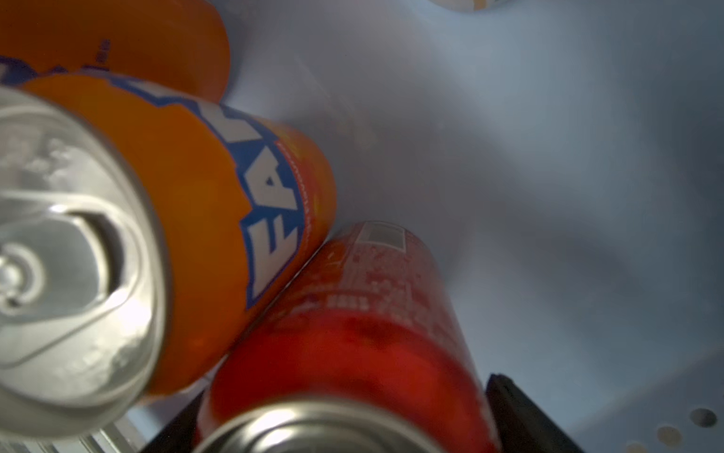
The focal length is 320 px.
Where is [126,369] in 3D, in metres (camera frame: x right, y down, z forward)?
(-0.038, 0.021, 0.052)

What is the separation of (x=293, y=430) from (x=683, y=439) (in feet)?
0.575

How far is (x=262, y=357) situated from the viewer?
0.062m

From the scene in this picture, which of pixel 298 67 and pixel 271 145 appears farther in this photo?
pixel 298 67

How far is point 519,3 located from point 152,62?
144 mm

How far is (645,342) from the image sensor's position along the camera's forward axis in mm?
151

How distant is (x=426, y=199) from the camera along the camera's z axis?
0.152 metres

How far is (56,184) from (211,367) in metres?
0.040

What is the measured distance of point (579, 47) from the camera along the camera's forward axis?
131 millimetres

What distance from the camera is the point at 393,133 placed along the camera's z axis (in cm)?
14.7

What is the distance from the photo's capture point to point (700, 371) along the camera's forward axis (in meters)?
0.148

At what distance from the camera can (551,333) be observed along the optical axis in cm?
15.6

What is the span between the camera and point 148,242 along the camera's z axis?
0.047 metres

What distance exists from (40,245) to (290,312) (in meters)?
0.043

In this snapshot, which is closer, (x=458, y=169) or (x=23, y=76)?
(x=23, y=76)

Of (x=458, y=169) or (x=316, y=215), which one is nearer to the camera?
(x=316, y=215)

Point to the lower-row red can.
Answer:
(358, 302)

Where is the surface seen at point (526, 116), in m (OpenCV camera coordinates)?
(0.073, -0.046, 0.139)
